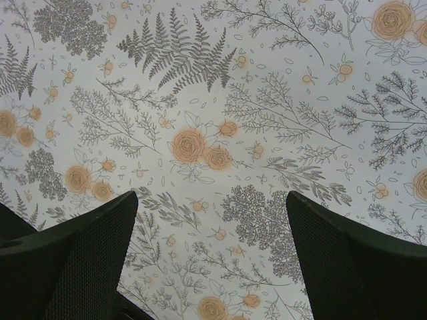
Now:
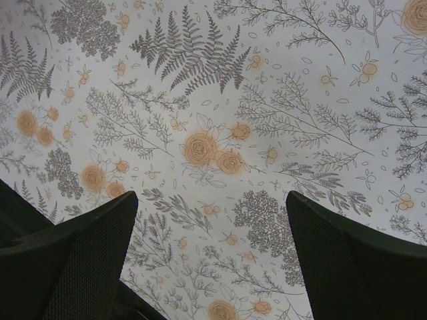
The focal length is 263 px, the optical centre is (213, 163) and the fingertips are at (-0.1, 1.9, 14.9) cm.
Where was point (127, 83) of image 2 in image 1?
[114, 81]
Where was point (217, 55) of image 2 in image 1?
[204, 55]
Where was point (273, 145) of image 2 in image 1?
[259, 140]
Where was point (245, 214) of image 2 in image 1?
[233, 208]
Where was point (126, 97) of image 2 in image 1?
[113, 96]
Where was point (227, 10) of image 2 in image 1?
[213, 13]
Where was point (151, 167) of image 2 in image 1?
[138, 165]
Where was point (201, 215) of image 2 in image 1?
[189, 212]
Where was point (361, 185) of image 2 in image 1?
[341, 177]
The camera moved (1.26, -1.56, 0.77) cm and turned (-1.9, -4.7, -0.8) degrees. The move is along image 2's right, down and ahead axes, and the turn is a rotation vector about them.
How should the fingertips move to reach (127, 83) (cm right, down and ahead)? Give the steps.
Same point in image 1: (114, 81)
Lens distortion: small
With the camera's turn undone = (114, 81) rotated by (1.9, 4.7, 0.8) degrees = (138, 72)
Disparity in x = 138 - 127 = 11 px
Pixels from centre = 138 - 213 = -75 px
Depth = (focal length · move right - pixels from centre · move ahead) / disparity = (263 · 1.26 - (-75) · 0.77) / 11 = (331.38 - (-57.75)) / 11 = 389.13 / 11 = 35.4 cm
Right of the camera ≈ -11.7 cm
Down from the camera ≈ -10.9 cm
From the fingertips = (right, down, depth) - fingertips = (-11.7, -10.9, 35.4) - (-0.1, 1.9, 14.9) = (-11.6, -12.8, 20.5) cm
Between the fingers? no
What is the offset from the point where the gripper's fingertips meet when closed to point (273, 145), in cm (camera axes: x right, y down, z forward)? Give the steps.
Same point in image 1: (259, 140)
Lens distortion: small, but the parallax is too slight for a reliable depth
Depth ≈ 30.1 cm
Right of the camera = (x - centre x) · depth / focal length = (273 - 213) · 30.1 / 263 = 6.9 cm
Down from the camera = (y - centre y) · depth / focal length = (145 - 163) · 30.1 / 263 = -2.1 cm
From the fingertips = (right, down, depth) - fingertips = (6.9, -2.1, 30.1) - (-0.1, 1.9, 14.9) = (7.0, -4.0, 15.2) cm
Between the fingers? no
